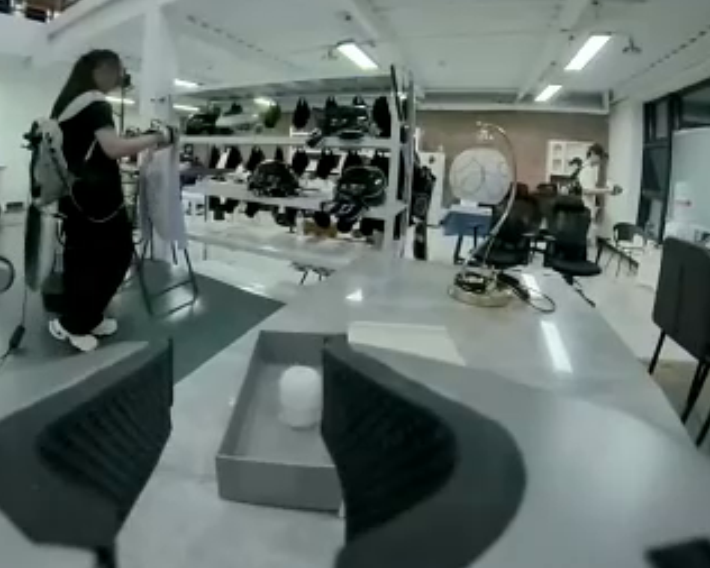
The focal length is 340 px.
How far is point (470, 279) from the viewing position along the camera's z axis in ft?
2.874

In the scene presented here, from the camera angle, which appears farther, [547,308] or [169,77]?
[169,77]

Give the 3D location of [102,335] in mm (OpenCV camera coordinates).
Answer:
(-1337, 372, 1586)

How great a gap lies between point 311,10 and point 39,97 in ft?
13.709

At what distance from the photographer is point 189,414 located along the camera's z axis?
384 millimetres

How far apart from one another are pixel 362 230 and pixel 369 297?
1860mm

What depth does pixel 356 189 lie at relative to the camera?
206.1 centimetres

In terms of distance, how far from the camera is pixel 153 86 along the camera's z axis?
6.722ft

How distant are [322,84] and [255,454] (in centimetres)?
224.9

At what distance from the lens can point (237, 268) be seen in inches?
125.12

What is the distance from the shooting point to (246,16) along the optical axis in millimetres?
2652

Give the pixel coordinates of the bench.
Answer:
(551, 349)

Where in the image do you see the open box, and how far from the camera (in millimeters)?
[252, 468], 282 millimeters

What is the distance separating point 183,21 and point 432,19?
2.651 metres

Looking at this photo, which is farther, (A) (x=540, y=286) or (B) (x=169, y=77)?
(B) (x=169, y=77)

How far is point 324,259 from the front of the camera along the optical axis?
2.304 meters

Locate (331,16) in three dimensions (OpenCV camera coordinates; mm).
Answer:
(-77, -2644, 2776)

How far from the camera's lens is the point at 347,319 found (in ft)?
2.297

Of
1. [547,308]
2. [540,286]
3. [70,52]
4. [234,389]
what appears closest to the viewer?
[234,389]
